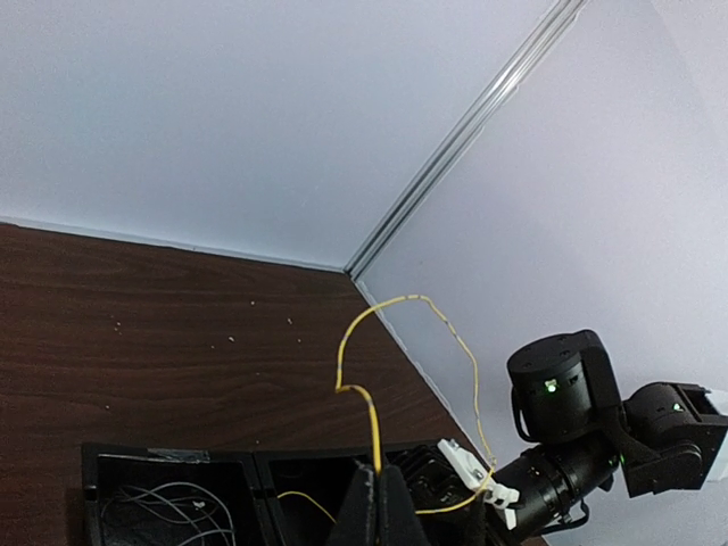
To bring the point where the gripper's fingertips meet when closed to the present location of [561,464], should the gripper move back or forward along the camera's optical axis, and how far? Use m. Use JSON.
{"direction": "forward", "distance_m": 0.127}

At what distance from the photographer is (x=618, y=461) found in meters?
0.219

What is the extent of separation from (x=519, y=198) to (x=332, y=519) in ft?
1.851

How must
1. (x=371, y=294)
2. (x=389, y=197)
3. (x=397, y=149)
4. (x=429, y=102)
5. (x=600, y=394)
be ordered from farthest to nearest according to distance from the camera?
(x=371, y=294) → (x=389, y=197) → (x=397, y=149) → (x=429, y=102) → (x=600, y=394)

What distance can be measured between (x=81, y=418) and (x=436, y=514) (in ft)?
0.924

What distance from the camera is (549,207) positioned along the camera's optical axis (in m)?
0.587

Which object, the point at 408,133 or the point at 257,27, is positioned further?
the point at 408,133

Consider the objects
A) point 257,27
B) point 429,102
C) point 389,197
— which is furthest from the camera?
point 389,197

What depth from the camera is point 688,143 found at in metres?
0.439

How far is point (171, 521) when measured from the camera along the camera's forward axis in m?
0.227

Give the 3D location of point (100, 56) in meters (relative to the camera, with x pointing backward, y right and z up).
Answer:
(-0.281, -0.286, 0.239)

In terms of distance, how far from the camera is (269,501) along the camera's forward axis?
0.735 feet

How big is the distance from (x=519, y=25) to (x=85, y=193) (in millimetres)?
751

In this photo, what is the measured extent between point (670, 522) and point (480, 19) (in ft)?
2.879

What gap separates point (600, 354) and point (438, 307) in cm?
48.7

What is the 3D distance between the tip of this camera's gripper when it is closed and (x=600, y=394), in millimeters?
191

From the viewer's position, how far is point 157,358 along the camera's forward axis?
1.115 ft

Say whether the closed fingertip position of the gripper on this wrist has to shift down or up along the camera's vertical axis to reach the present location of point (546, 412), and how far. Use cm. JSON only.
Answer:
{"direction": "down", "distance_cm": 3.0}

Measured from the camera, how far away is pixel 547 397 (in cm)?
21.9

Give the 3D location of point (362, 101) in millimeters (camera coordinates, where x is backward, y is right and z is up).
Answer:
(-529, -17, 273)

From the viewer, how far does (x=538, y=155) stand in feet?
1.983

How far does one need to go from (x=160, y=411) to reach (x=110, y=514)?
0.374 feet

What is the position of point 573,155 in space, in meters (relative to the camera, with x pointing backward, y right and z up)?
(-0.565, 0.340, 0.219)

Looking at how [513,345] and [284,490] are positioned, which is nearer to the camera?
[284,490]

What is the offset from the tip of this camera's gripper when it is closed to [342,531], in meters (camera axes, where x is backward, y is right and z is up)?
(0.031, -0.007, 0.006)

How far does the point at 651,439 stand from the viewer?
19.4cm

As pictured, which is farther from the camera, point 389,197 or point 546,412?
point 389,197
